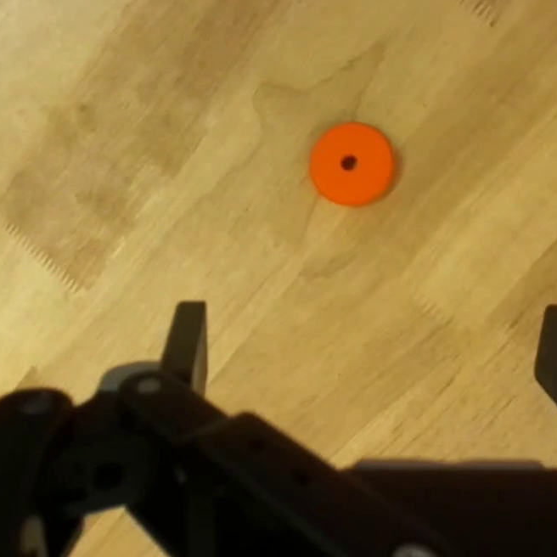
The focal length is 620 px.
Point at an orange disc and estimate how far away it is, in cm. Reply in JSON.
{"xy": [352, 165], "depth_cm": 28.6}
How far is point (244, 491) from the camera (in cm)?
8.3
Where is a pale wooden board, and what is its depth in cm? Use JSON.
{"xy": [85, 193], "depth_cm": 32.0}
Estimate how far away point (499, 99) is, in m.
0.27
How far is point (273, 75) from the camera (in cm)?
29.7
